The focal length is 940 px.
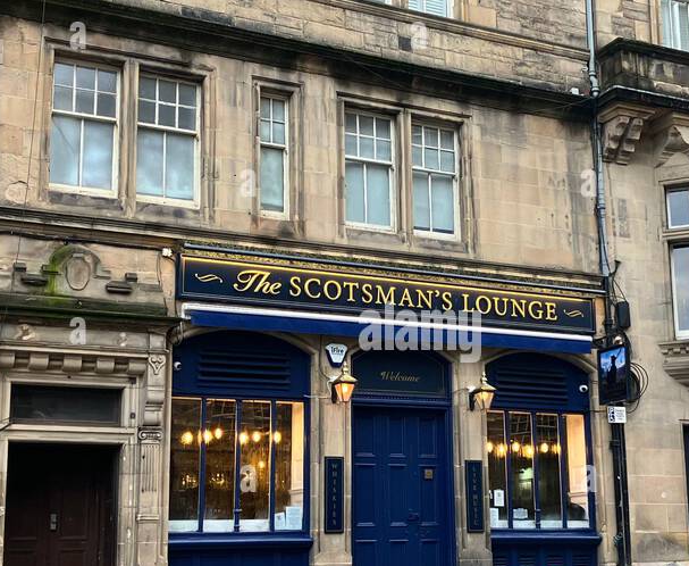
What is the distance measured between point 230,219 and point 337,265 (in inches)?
68.1

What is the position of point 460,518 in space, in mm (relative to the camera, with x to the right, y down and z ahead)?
(1856, 3783, 14657)

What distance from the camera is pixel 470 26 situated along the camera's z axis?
17.0 metres

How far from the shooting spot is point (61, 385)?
12649mm

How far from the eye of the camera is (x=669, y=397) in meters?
16.7

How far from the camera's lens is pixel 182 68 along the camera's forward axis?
14.5 meters

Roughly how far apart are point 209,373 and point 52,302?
237 cm

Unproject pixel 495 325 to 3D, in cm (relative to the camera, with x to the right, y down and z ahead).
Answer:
(254, 72, 1558)

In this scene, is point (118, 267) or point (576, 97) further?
point (576, 97)

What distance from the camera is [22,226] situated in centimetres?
1286

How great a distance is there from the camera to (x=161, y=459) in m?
12.8

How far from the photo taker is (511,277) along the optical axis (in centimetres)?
1594

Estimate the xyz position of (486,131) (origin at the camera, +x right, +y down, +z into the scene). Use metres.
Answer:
(2.51, -2.63, 16.68)

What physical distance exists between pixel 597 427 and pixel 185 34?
30.6ft

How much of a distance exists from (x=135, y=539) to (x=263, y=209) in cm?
530

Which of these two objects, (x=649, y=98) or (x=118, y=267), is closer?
(x=118, y=267)

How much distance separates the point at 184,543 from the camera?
42.1 ft

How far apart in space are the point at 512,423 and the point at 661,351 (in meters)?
3.35

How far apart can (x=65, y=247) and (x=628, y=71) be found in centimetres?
1043

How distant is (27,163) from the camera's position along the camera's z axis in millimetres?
13288

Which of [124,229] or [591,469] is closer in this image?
[124,229]
